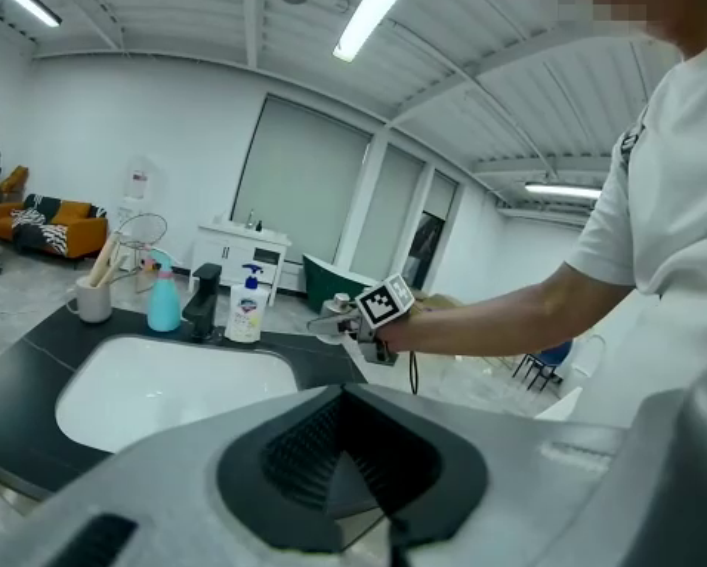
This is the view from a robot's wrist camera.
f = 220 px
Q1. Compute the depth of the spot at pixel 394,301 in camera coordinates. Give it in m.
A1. roughly 0.38 meters

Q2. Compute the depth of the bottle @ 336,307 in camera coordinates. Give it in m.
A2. roughly 0.45 meters

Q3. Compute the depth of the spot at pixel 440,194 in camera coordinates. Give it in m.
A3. roughly 3.77 meters

